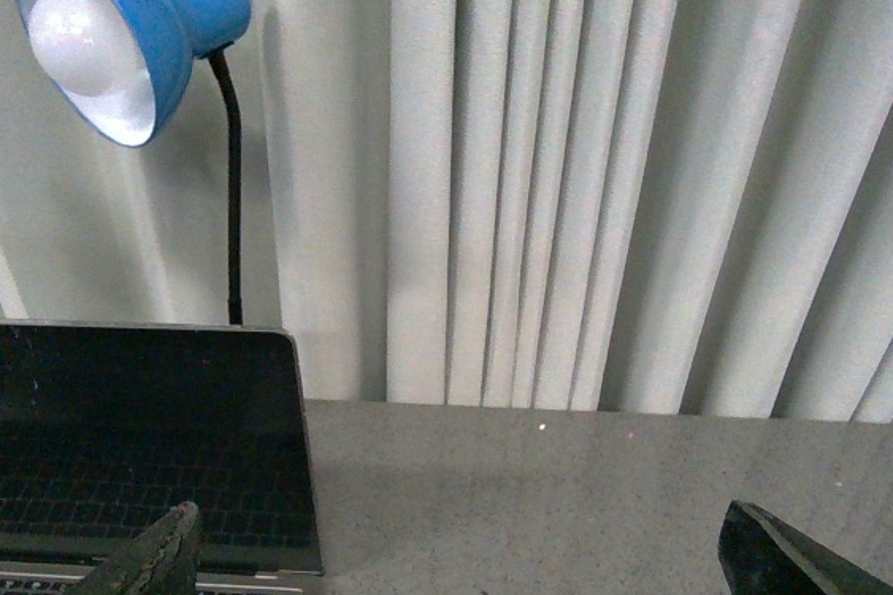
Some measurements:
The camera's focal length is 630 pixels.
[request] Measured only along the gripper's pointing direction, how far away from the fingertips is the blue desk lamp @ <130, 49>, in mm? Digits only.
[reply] 325
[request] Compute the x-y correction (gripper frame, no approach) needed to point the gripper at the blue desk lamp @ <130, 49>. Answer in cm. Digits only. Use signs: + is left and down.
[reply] [16.2, -5.4]
